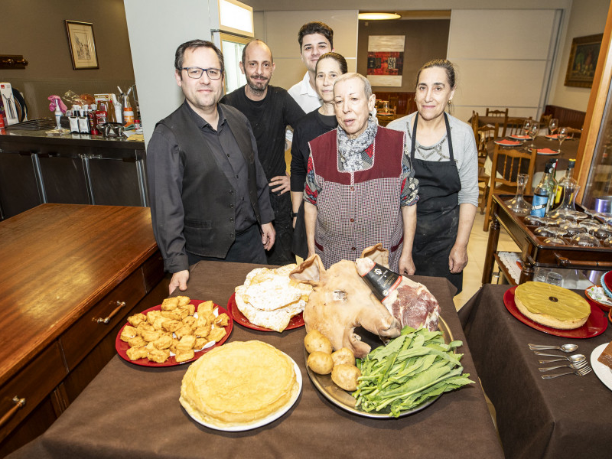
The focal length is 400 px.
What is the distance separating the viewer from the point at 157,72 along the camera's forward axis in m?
2.87

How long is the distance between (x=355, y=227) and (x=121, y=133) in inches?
127

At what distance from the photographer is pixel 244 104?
2642 millimetres

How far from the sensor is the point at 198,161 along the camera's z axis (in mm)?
1878

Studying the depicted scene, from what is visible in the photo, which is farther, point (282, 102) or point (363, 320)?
point (282, 102)

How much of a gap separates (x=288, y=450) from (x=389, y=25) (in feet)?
38.0

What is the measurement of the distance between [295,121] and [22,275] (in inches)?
70.4

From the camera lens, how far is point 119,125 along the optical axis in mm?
4152

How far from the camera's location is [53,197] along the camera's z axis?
437 centimetres

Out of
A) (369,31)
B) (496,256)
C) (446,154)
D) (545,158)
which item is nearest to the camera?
(446,154)

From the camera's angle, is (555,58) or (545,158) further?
(555,58)

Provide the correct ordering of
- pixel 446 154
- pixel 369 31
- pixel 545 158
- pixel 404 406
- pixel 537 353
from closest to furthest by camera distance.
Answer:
pixel 404 406
pixel 537 353
pixel 446 154
pixel 545 158
pixel 369 31

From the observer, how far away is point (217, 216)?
6.52 ft

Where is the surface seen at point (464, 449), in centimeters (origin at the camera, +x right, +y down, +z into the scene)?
(37, 51, 91)

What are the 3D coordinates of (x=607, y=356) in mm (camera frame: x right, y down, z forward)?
(940, 397, 1211)

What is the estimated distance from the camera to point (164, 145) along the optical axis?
180 centimetres

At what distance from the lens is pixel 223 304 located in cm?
149

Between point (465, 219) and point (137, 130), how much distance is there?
352 centimetres

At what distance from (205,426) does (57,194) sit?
422 cm

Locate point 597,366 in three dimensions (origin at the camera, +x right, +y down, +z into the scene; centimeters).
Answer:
(90, 42, 120)

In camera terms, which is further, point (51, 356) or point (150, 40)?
point (150, 40)

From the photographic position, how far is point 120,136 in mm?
4024

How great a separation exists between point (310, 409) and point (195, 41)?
163cm
